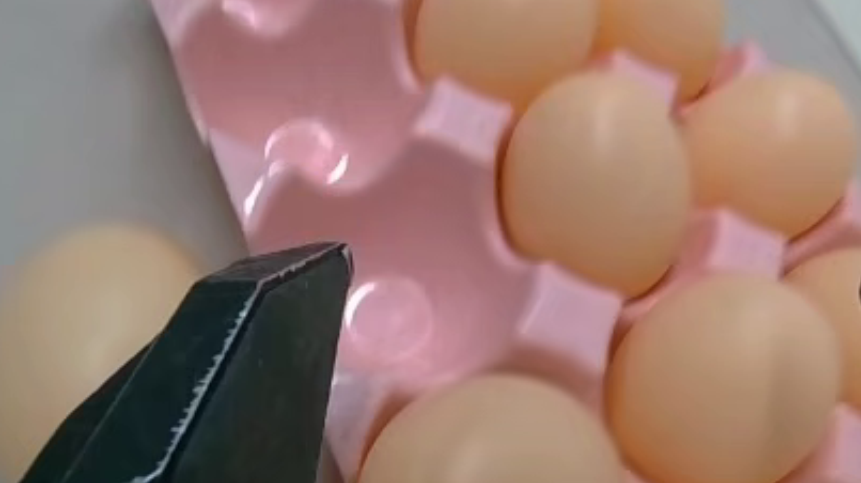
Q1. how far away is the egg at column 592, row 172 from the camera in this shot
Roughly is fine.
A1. Roughly 160 millimetres.

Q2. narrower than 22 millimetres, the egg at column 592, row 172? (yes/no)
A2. No.

